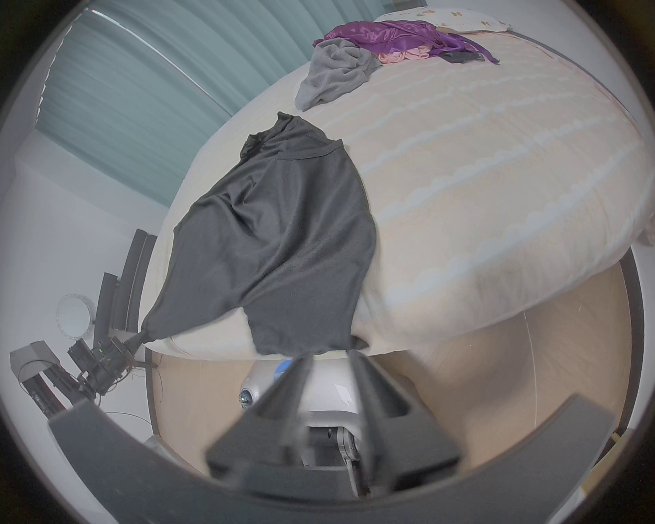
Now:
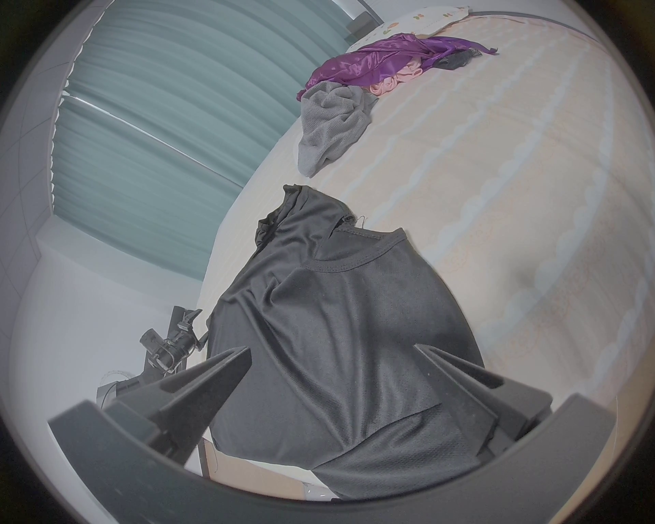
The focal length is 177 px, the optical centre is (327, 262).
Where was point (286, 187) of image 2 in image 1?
[279, 114]
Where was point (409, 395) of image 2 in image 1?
[330, 244]
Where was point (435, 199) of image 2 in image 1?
[385, 136]
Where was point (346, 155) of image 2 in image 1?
[338, 100]
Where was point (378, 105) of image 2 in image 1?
[379, 70]
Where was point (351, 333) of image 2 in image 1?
[301, 209]
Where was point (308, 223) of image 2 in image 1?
[290, 142]
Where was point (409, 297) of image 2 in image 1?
[346, 186]
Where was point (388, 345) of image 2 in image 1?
[324, 214]
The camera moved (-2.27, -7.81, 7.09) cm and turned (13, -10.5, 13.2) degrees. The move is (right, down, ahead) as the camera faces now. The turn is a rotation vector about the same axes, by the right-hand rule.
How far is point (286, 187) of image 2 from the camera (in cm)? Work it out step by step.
In image 1: (279, 114)
Lens distortion: too large to triangulate
Estimated depth ≈ 35.3 cm
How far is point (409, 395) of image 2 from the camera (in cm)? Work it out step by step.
In image 1: (330, 244)
Lens distortion: too large to triangulate
Estimated depth ≈ 10.1 cm
